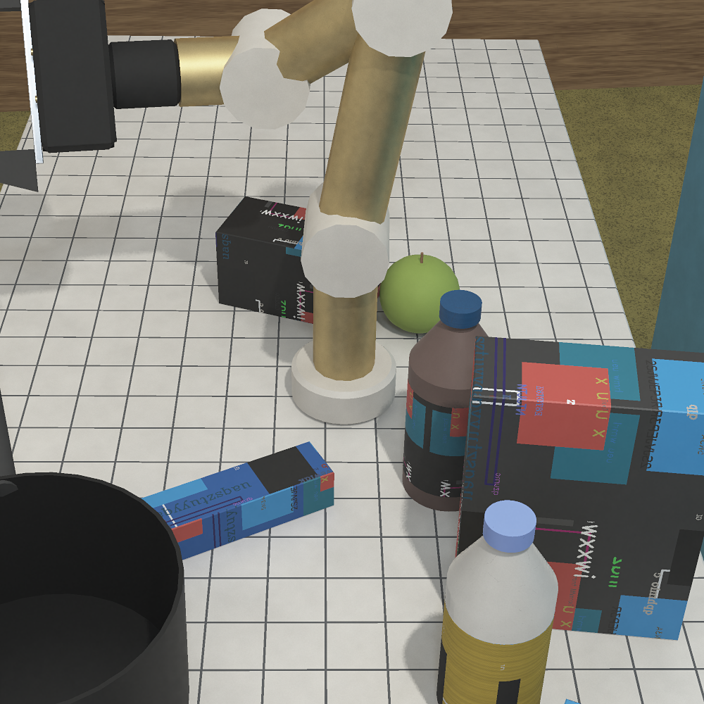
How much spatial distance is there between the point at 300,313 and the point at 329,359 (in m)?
0.138

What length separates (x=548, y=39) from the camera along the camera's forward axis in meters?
3.649

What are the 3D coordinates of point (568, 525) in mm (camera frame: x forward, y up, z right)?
(863, -114, 142)

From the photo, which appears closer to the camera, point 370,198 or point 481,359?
point 481,359

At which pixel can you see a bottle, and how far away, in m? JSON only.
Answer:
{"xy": [441, 403], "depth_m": 0.955}

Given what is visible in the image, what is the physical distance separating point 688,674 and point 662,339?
114.2 cm

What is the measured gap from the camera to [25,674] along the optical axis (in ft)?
2.882

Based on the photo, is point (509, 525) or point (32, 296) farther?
point (32, 296)

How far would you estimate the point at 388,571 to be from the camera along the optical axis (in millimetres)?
965

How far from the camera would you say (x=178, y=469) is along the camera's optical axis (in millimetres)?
1050

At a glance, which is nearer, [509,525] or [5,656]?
[509,525]

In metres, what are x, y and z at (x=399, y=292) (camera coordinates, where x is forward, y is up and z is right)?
(1.163, 0.053, 0.042)

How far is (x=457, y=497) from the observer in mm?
1008

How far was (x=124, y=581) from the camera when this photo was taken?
2.993 feet

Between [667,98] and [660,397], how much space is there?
121.27 inches

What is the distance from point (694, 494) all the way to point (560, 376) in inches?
4.57

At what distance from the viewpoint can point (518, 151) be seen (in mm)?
1485

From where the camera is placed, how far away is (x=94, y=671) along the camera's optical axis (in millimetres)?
881
